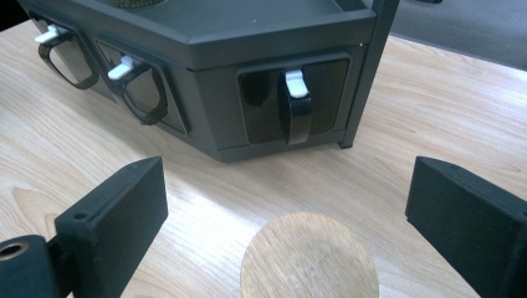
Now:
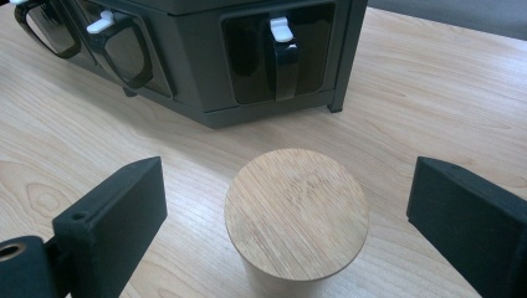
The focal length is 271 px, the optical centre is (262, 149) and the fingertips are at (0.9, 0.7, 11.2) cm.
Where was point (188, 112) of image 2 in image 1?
[201, 147]
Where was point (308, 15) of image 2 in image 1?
[324, 69]
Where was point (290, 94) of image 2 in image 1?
[303, 138]
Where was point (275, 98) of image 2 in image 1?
[288, 141]
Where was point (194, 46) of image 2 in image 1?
[210, 95]
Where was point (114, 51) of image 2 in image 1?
[132, 88]
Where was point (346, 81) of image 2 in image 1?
[357, 122]
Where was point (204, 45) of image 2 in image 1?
[220, 94]
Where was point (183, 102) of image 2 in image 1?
[196, 138]
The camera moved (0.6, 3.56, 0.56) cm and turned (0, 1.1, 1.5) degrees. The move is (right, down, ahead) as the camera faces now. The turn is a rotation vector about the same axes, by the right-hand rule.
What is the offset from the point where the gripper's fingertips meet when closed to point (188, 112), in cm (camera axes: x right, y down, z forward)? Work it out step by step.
Same point in image 1: (201, 147)
Lens distortion: small
Corrected for the turn = (201, 147) rotated by (0, -1.1, -1.5) degrees = (195, 149)
Parallax in y = 149 - 112 = 37 px
Pixels from centre = 149 - 149 = 0 px
Depth = (focal length · move down - pixels from centre · move ahead) / parallax = (271 · 3.56 - 0 · 0.56) / 37 = (964.76 - 0) / 37 = 964.76 / 37 = 26.1 cm
Right of the camera = (x - centre x) · depth / focal length = (188 - 262) · 26.1 / 271 = -7.1 cm
Down from the camera = (y - centre y) · depth / focal length = (112 - 149) · 26.1 / 271 = -3.6 cm
From the fingertips = (right, down, depth) - fingertips = (-7.1, -3.6, 26.1) - (0.9, 0.7, 11.2) = (-8.0, -4.3, 14.9) cm
Would closing now pinch that exact spot? no
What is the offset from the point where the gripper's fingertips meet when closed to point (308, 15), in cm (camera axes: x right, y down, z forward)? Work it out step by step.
Same point in image 1: (324, 69)
Lens distortion: small
Corrected for the turn = (324, 69) rotated by (0, -1.1, -1.5) degrees = (316, 68)
Parallax in y = 68 - 15 = 53 px
Pixels from centre = 68 - 149 = -81 px
Depth = (focal length · move down - pixels from centre · move ahead) / parallax = (271 · 3.56 - (-81) · 0.56) / 53 = (964.76 - (-45.36)) / 53 = 1010.12 / 53 = 19.1 cm
Right of the camera = (x - centre x) · depth / focal length = (308 - 262) · 19.1 / 271 = 3.2 cm
Down from the camera = (y - centre y) · depth / focal length = (15 - 149) · 19.1 / 271 = -9.4 cm
From the fingertips = (right, down, depth) - fingertips = (3.2, -9.4, 19.1) - (0.9, 0.7, 11.2) = (2.3, -10.1, 7.9) cm
Would closing now pinch that exact spot? no
